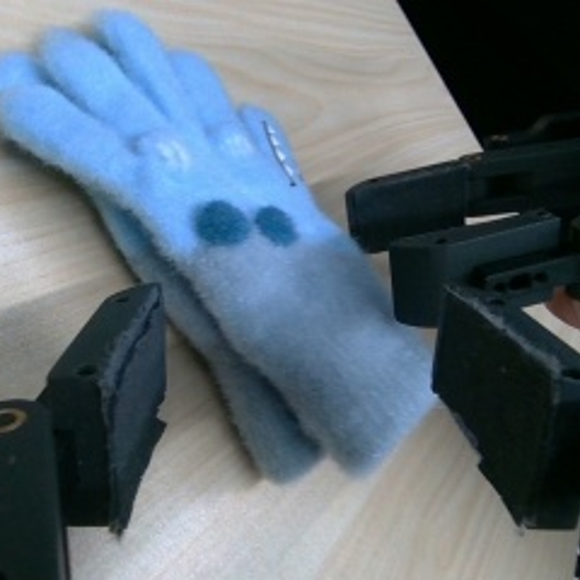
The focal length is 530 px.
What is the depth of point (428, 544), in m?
0.167
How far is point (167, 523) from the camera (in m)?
0.111
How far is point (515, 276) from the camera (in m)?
0.128
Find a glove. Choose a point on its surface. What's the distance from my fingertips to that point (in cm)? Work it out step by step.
Where the fingertips would meet: pixel (301, 325), depth ~ 11.4 cm
Glove: pixel (114, 105), depth ~ 13.0 cm
Forward = object depth - fingertip depth = 13.0 - 11.4 = 1.6 cm
Right of the fingertips ~ -4.5 cm
Down from the fingertips ~ -5.3 cm
Straight-line distance = sqrt(forward**2 + right**2 + down**2) = sqrt(1.6**2 + (-4.5)**2 + (-5.3)**2) = 7.1 cm
